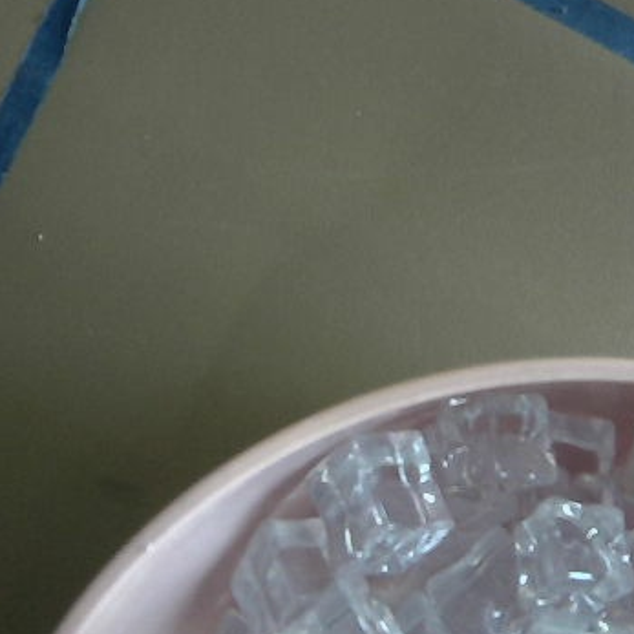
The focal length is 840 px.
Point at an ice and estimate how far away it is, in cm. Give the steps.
Location: (377, 496)
Edge pixels: (356, 439), (402, 568)
Size in the image = sqrt((402 - 356)^2 + (568 - 439)^2) = 137 px
Real size ≈ 3.0 cm
Distance from the camera = focal length * real size / size in the image = 840 * 3.0 / 137 = 18.4 cm
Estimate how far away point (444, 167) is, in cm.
22.8
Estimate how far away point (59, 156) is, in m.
0.227
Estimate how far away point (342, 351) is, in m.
0.231
